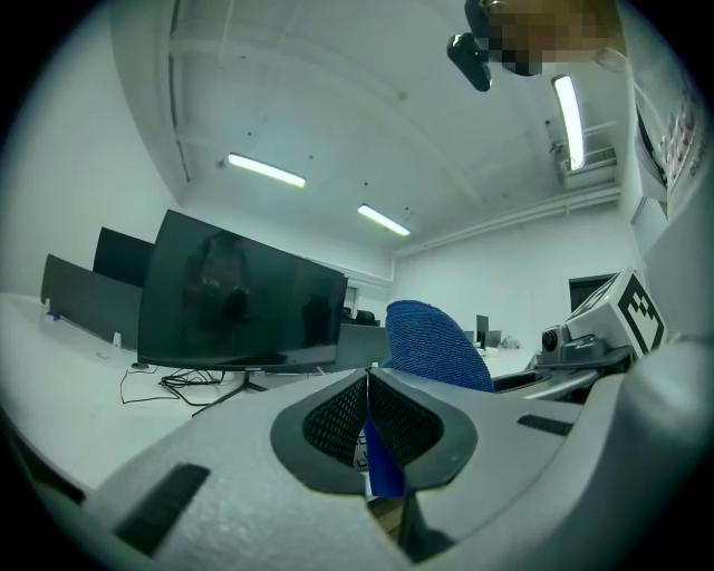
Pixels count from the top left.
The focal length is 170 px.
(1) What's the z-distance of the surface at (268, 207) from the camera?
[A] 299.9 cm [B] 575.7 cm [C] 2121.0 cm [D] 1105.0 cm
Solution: [A]
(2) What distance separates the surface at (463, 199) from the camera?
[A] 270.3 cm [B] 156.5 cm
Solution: [A]
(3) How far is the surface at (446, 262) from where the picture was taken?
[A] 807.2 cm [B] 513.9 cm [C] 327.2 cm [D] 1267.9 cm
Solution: [C]
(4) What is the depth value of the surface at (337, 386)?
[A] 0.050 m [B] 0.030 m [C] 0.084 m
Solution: [C]
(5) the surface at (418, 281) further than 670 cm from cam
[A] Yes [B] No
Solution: [B]
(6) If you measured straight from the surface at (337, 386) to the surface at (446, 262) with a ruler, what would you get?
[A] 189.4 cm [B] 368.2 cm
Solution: [B]
